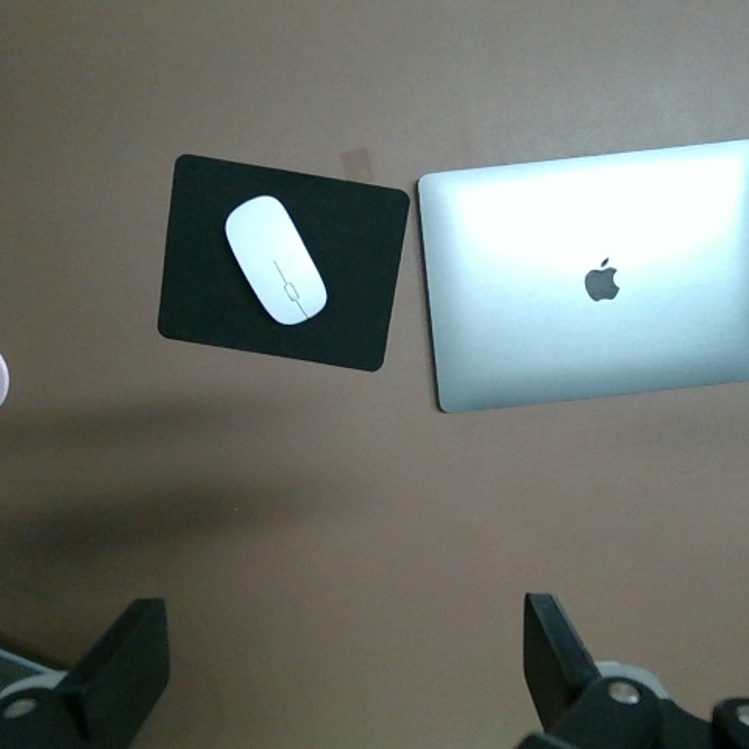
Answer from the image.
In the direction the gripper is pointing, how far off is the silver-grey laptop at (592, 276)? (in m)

0.379 metres

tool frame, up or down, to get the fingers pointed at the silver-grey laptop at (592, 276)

up

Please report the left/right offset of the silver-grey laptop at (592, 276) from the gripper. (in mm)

190 millimetres right

